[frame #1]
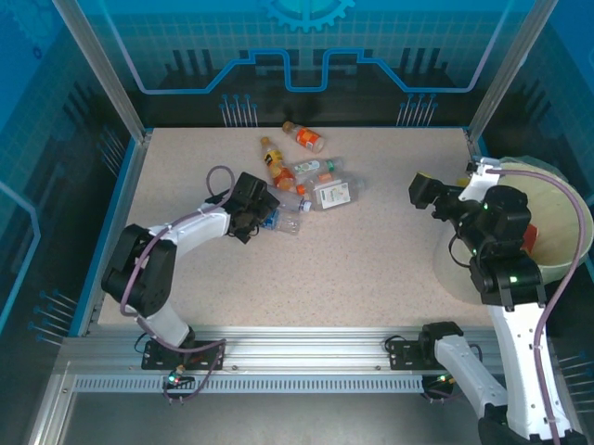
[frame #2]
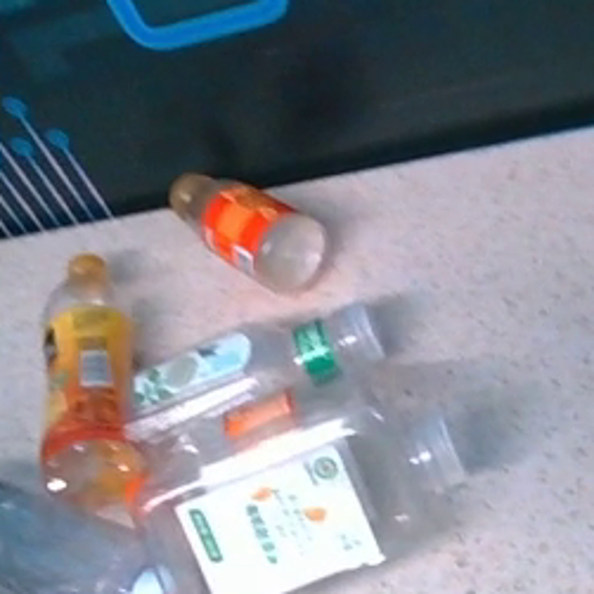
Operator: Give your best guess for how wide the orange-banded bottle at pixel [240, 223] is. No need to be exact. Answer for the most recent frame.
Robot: 0.06 m
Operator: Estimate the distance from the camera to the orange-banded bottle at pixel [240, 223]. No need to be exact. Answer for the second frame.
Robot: 0.65 m
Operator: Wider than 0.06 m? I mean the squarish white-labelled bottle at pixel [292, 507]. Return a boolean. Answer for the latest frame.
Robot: True
